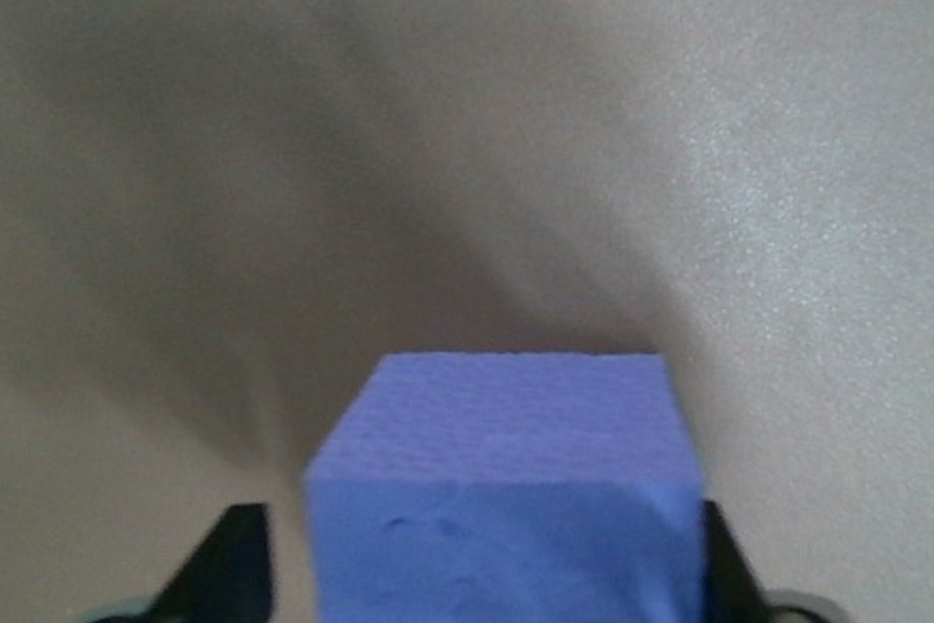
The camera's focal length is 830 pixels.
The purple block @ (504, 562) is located 49mm from the end effector's fingertips.
